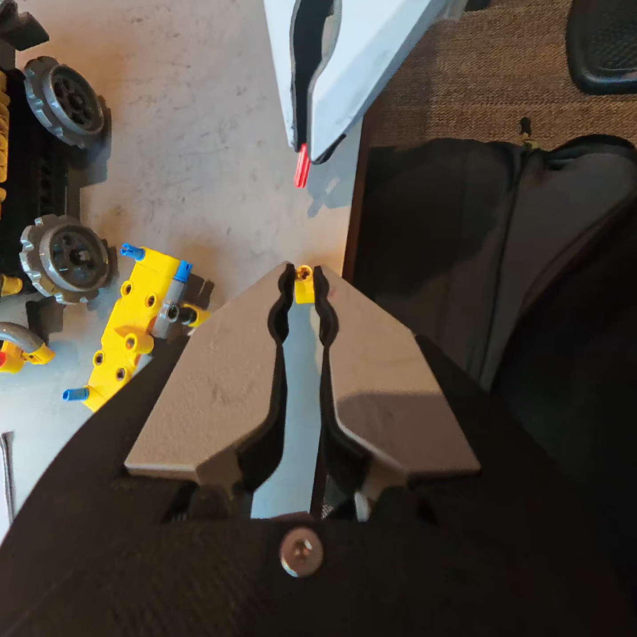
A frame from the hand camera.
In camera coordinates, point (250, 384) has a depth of 8.1 centimetres.
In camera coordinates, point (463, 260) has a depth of 22.8 centimetres.
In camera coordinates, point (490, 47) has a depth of 83.4 centimetres.
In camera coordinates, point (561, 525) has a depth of 6.0 centimetres.
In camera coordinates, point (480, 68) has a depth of 83.3 centimetres.
